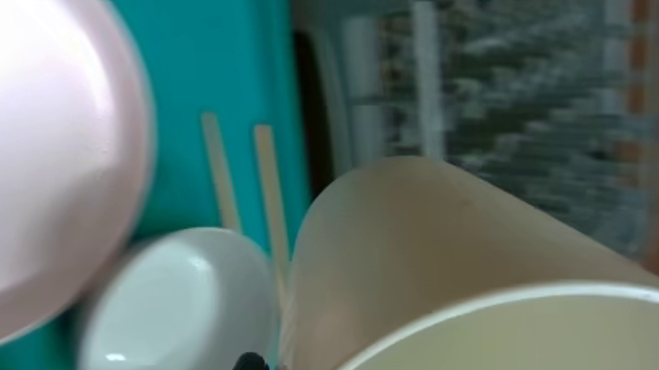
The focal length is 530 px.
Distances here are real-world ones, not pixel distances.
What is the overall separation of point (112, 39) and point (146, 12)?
0.040 metres

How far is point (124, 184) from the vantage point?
26.0 cm

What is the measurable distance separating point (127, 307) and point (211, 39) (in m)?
0.161

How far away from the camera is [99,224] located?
255 mm

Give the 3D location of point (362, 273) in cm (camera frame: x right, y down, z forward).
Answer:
(0.5, 1.4, 8.7)

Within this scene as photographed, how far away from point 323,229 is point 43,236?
0.185 metres

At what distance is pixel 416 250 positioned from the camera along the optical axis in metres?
0.086

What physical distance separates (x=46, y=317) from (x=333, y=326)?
0.207 meters

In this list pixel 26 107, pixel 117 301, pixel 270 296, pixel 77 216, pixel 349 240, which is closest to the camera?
pixel 349 240

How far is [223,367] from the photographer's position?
315 mm

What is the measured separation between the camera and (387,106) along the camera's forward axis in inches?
12.90

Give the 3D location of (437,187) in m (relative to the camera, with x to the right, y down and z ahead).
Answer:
(0.023, 0.001, 0.119)

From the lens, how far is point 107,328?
0.274m

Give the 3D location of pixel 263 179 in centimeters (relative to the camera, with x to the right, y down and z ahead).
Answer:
(-4.4, -0.4, 34.5)

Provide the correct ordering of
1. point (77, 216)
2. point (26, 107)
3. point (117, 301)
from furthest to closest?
point (117, 301), point (77, 216), point (26, 107)

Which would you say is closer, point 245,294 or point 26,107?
point 26,107

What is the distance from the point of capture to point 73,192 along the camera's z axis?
25.0cm

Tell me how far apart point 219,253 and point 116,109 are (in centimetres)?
10.2

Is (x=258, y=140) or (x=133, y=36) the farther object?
(x=258, y=140)

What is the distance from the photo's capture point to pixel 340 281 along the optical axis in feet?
0.295

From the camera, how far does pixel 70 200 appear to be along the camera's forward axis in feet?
0.817

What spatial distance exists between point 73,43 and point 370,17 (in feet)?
0.545

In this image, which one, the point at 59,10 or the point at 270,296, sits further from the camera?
the point at 270,296
